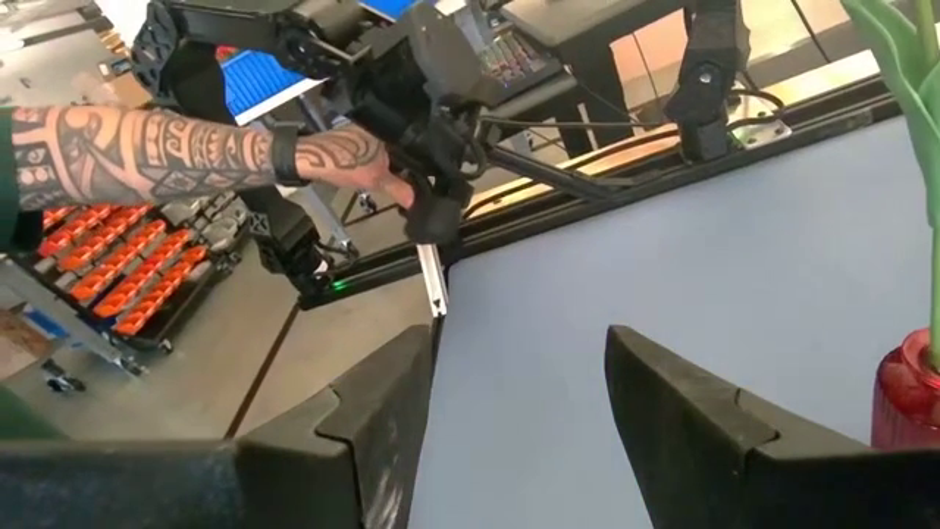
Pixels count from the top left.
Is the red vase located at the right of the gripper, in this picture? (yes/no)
yes
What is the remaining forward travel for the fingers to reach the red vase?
About 0.083 m along the axis.
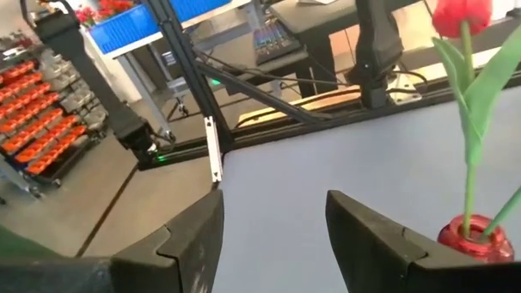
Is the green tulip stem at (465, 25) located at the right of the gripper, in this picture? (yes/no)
yes
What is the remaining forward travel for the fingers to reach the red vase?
About 0.081 m along the axis.
